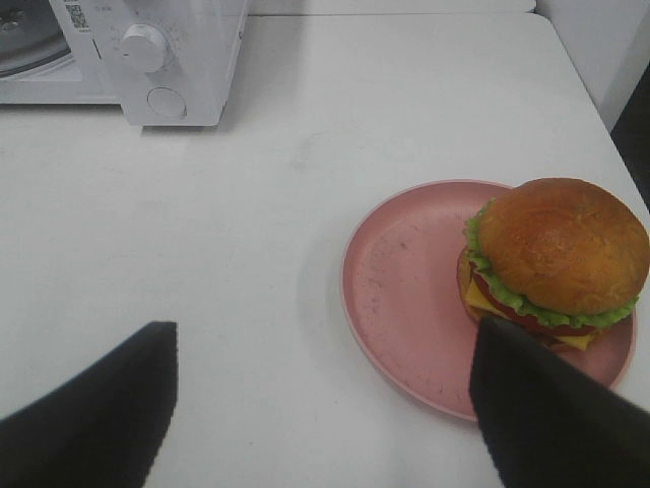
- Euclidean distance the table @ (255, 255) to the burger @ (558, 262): 23.8 cm
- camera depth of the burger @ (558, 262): 29.8 cm
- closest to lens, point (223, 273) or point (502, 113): Point (223, 273)
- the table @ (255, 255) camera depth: 43.4 cm
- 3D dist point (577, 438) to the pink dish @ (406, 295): 32.4 cm
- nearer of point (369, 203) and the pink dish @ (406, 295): The pink dish @ (406, 295)
